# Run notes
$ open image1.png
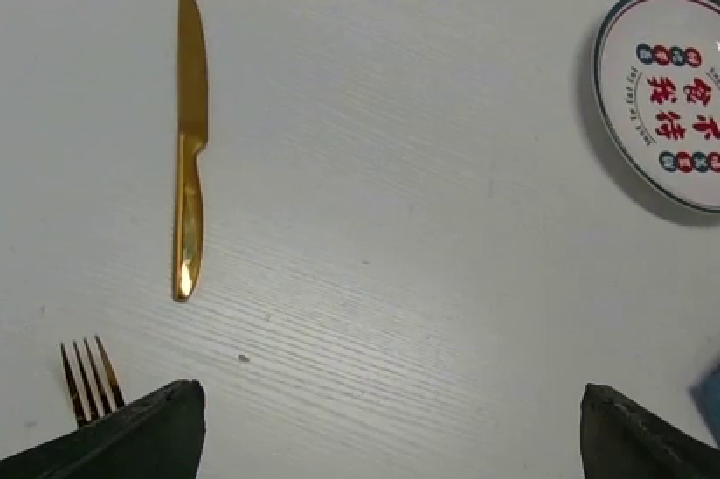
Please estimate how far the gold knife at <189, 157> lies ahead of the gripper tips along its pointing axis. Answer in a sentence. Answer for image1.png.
The remaining forward travel before the fingers are even with the gold knife at <189, 157> is 10.6 inches.
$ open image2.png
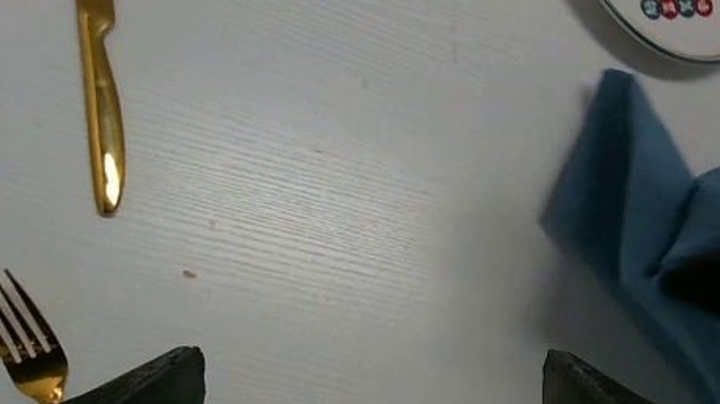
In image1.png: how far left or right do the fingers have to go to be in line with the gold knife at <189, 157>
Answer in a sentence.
To be in line with the gold knife at <189, 157>, the fingertips should slide 5.4 inches left.
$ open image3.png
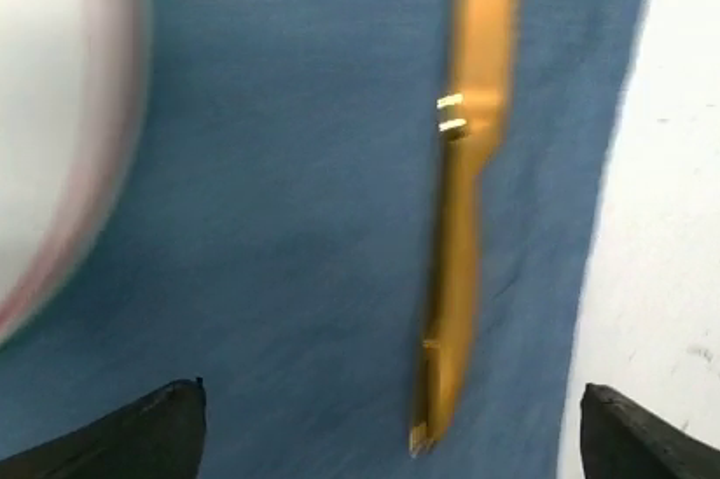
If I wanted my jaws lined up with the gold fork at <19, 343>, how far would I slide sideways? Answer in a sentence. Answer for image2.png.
Lining my fingers up with the gold fork at <19, 343> takes a sideways move of 7.1 inches left.
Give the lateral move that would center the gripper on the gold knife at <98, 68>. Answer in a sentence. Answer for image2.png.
The horizontal offset in the image from the tool tip to the gold knife at <98, 68> is 5.9 inches left.
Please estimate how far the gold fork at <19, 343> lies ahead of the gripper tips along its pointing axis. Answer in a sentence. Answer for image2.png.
Along the gripper's pointing direction, the gold fork at <19, 343> lies ahead of the fingertips by 3.5 inches.
